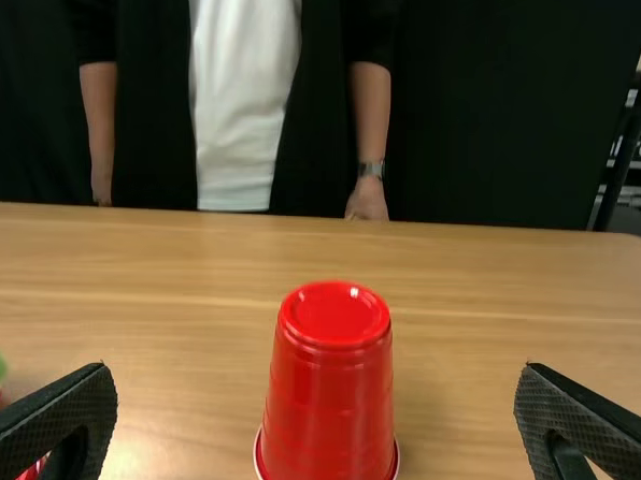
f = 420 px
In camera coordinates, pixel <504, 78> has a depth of 72 centimetres.
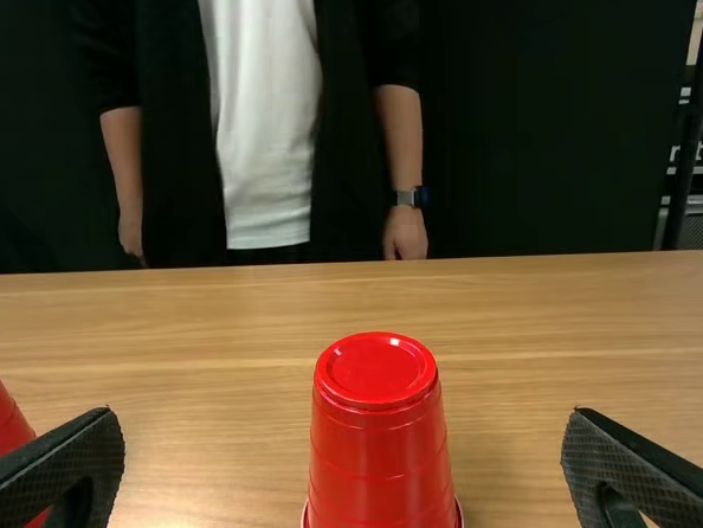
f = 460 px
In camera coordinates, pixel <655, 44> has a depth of 68 centimetres.
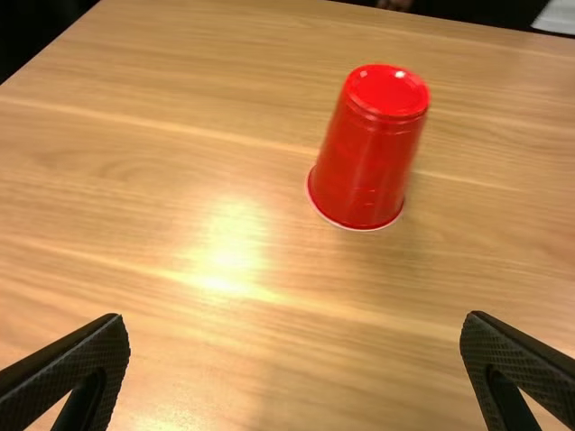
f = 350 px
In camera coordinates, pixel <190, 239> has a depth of 30 centimetres.
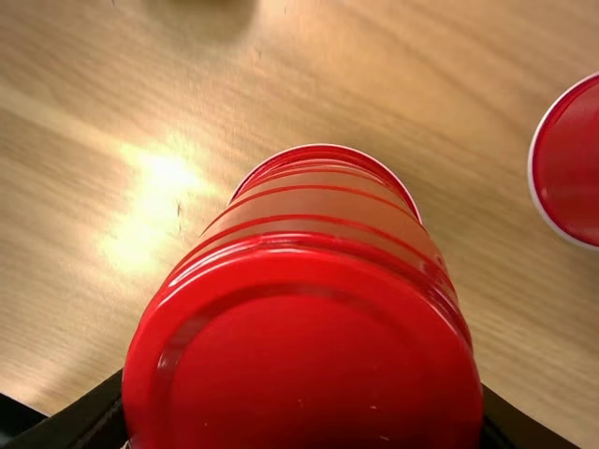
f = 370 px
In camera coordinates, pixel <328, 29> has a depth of 19 centimetres.
